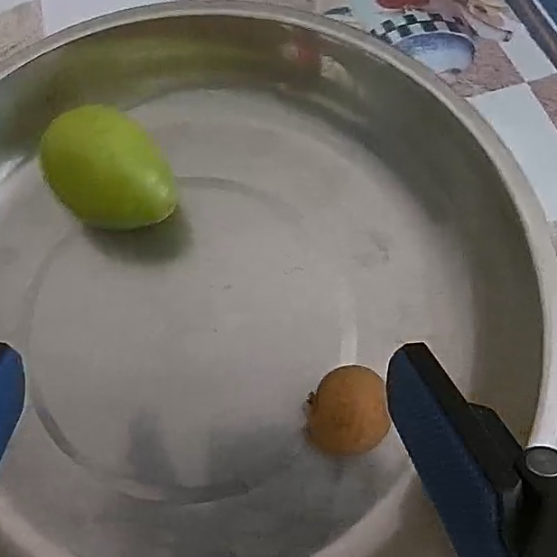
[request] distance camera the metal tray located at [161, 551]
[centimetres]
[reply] approximately 14.9 centimetres
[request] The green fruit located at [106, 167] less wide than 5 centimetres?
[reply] yep
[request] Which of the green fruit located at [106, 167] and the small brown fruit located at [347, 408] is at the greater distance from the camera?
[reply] the green fruit
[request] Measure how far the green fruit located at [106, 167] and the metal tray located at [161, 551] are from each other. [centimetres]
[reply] approximately 12.4 centimetres
